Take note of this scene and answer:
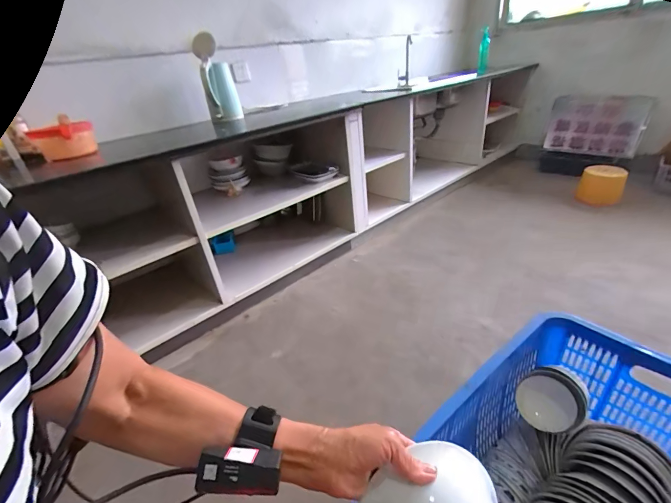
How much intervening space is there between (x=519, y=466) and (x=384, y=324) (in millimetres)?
748

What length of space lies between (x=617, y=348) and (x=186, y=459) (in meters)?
0.814

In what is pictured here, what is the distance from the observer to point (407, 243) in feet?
6.074

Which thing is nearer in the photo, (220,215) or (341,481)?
(341,481)

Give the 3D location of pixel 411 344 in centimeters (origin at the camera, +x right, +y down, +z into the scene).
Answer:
(28.1, 34.3, 121.1)

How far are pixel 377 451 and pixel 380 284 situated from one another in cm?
137.1

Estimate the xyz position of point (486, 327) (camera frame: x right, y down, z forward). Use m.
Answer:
(0.577, 0.290, 1.250)

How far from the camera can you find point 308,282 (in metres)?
1.725

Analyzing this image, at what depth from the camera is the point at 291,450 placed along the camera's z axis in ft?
1.058

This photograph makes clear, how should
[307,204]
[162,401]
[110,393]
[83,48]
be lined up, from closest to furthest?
1. [110,393]
2. [162,401]
3. [83,48]
4. [307,204]

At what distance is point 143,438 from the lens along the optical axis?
301mm

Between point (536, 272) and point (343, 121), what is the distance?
1.169 meters

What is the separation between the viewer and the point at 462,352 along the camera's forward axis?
3.649 ft

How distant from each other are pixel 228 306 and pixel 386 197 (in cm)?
129.7

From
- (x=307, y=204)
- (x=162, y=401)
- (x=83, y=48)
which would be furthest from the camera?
(x=307, y=204)

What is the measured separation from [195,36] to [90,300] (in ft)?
5.131

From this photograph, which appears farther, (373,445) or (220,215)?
(220,215)

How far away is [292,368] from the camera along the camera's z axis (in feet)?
4.416

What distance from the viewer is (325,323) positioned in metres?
1.452

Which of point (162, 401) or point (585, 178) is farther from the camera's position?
point (585, 178)

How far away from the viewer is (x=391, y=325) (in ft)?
4.615

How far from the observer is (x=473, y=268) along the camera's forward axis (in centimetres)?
170.2

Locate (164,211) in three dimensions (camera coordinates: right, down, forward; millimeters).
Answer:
(-696, -164, 1341)
